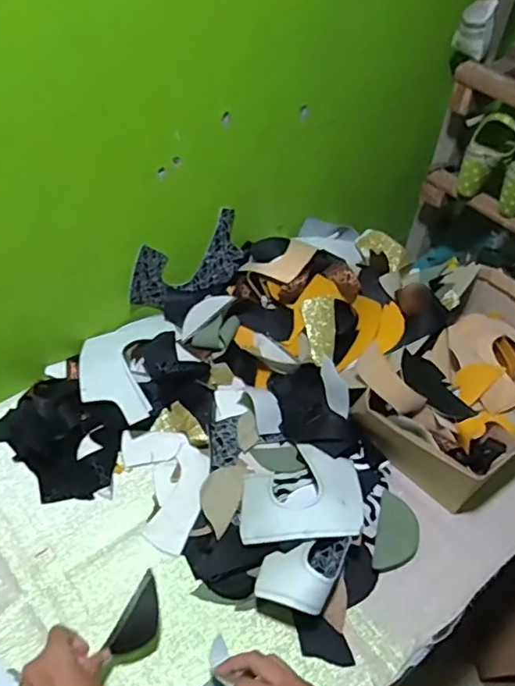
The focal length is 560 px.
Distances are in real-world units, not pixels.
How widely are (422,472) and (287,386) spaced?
21.7cm

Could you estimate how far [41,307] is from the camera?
0.800 m

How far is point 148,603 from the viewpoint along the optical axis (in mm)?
597

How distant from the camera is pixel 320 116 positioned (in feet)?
2.902

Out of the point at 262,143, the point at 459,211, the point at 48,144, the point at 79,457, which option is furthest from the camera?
the point at 459,211

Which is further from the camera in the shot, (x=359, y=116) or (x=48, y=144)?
(x=359, y=116)

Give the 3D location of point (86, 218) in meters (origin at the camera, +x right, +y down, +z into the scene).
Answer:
(-0.231, -0.168, 0.765)

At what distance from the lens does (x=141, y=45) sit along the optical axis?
24.93 inches

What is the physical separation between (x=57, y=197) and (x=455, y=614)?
2.324 feet

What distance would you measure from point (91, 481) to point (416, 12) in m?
0.855

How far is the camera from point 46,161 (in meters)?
0.683

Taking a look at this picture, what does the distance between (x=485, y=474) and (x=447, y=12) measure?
2.483 ft

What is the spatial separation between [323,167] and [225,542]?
0.629 m

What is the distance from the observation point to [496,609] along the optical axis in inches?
53.11

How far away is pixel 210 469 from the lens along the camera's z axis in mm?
728

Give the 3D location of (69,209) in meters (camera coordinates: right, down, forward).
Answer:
(-0.248, -0.176, 0.748)

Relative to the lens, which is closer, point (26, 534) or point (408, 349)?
point (26, 534)

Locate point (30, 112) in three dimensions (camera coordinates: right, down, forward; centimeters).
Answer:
(-24.9, -25.2, 62.5)

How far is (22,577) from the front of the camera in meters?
0.656

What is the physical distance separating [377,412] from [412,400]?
0.154 feet

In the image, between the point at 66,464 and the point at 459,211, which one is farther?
the point at 459,211

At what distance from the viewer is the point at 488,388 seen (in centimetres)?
82.8

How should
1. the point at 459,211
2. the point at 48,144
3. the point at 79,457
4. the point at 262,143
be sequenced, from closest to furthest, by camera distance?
1. the point at 48,144
2. the point at 79,457
3. the point at 262,143
4. the point at 459,211
